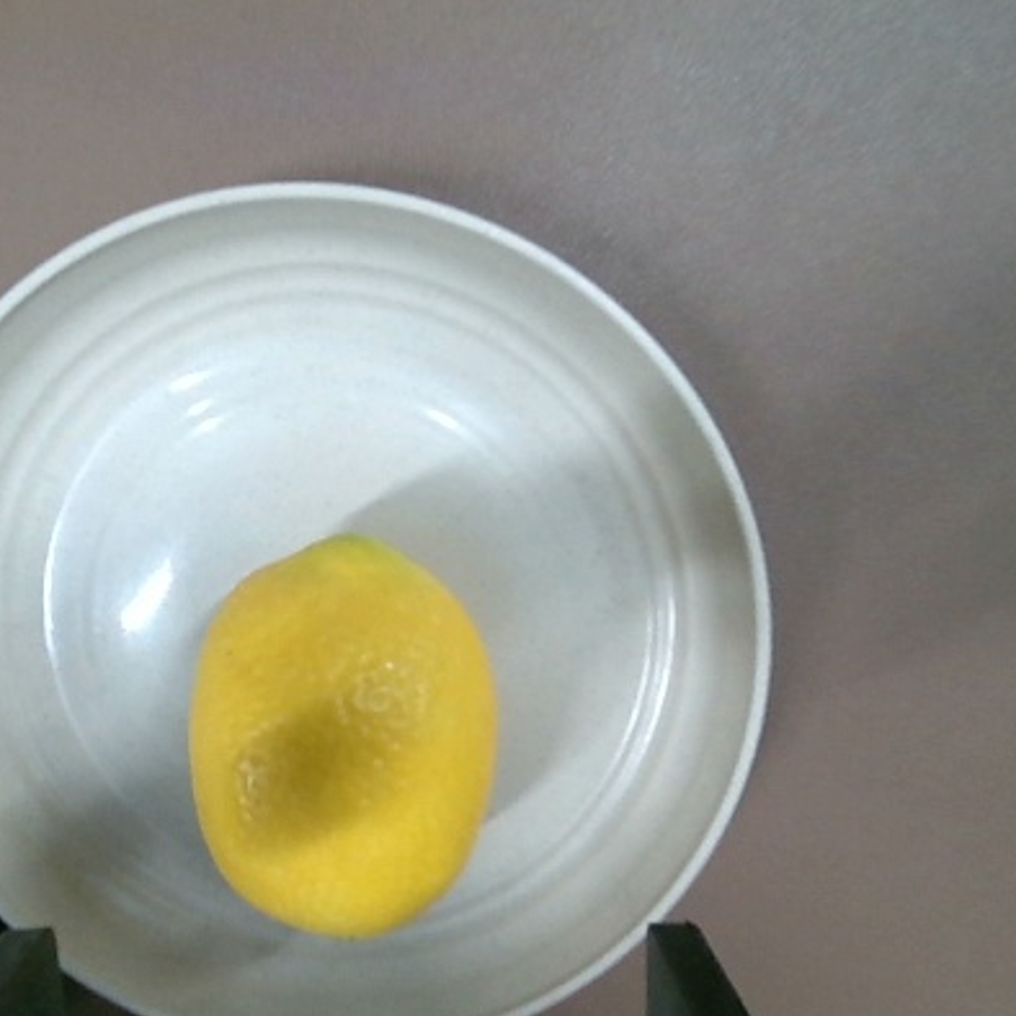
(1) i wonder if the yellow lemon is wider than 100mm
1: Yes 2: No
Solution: 2
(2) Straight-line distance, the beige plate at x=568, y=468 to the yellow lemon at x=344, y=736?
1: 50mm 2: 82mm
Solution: 2
